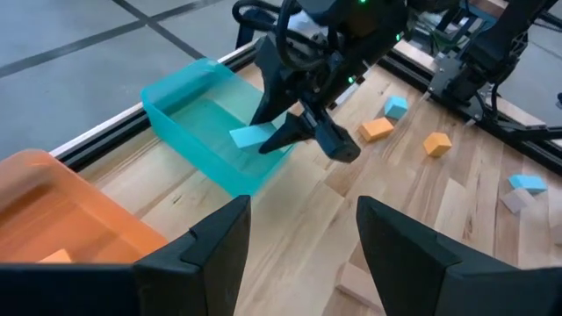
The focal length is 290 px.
If a hook dragged the small orange block @ 375,130 horizontally until it reached the nearer side edge of the picture, would it move right or left?
Options: left | right
right
If the translucent orange bin @ 59,216 were pushed directly away from the centre of the photo, which way would it move in the image, right or left?
Options: right | left
left
If I flick the teal block @ 397,104 sideways toward whichever left-or-right border of the image is closest, does it go left or right?
Options: left | right
right
If the translucent orange bin @ 59,216 were pushed directly toward the centre of the photo, which way would it move in the image, left or right?
Options: left | right
right
